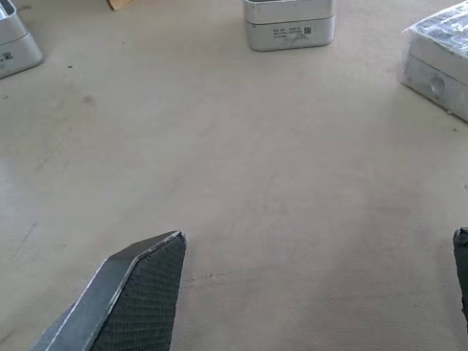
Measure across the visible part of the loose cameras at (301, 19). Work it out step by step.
Physical size ≈ 4.1 cm
Endpoints: (245, 19), (335, 19)
Size in pixels = 335 − 245 = 90 px
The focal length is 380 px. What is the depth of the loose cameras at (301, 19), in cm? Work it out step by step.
Depth = focal length × physical size / size in pixels = 380 × 4.1 / 90 = 17.3 cm
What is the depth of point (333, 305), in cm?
10.3
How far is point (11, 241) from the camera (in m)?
0.12
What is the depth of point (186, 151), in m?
0.14
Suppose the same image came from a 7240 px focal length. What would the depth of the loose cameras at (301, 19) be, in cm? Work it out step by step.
Depth = focal length × physical size / size in pixels = 7240 × 4.1 / 90 = 329.8 cm
